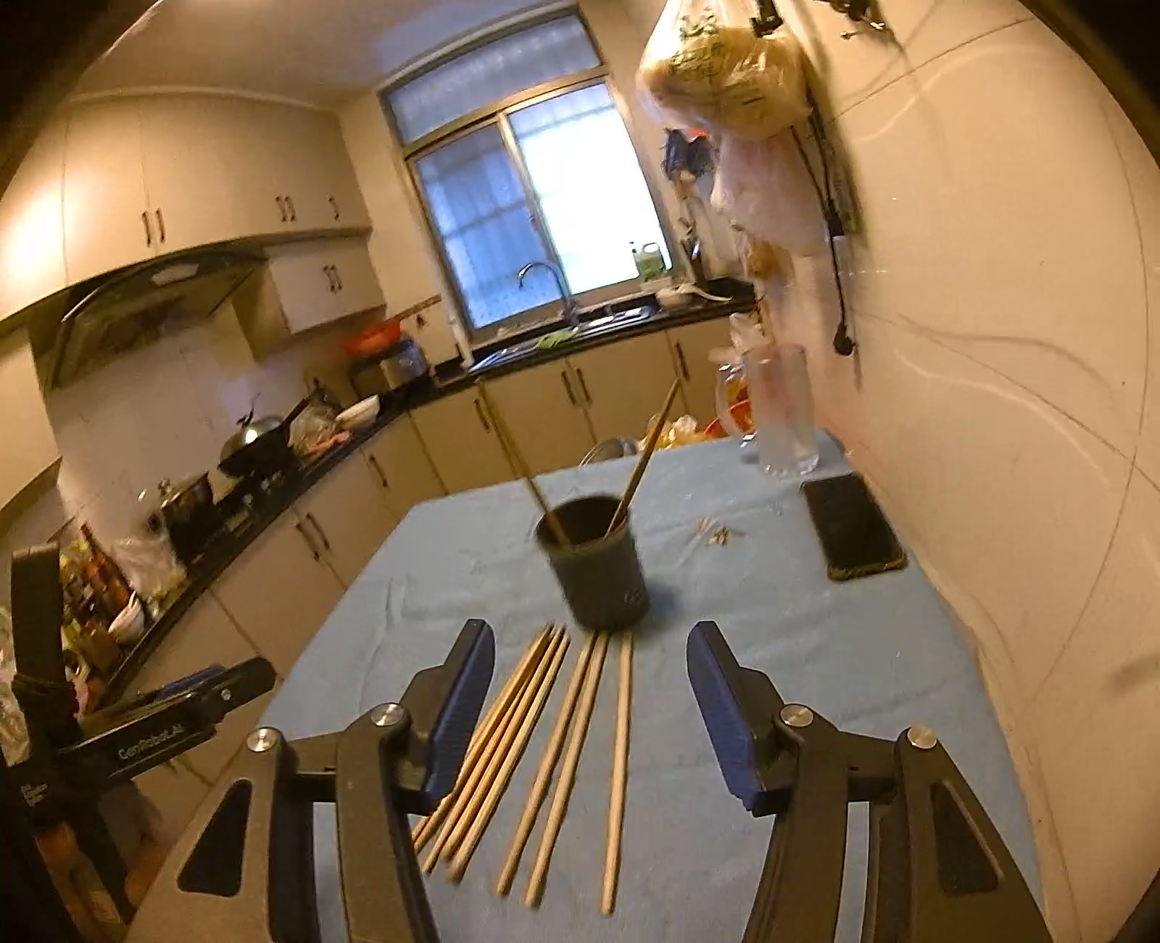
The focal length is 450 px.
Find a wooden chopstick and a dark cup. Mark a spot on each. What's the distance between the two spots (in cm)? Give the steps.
Wooden chopstick: at (626, 636), depth ≈ 37.2 cm
Dark cup: at (602, 581), depth ≈ 35.6 cm
Difference in the image plane ≈ 5.5 cm
Depth difference = 37.2 - 35.6 = 1.6 cm
Straight-line distance = √(difference in the image plane² + depth difference²) = √(5.5² + 1.6²) = 5.7 cm
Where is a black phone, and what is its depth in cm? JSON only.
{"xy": [860, 545], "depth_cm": 36.0}
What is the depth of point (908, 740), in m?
0.062
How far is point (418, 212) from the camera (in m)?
1.786
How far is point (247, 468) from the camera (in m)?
1.193
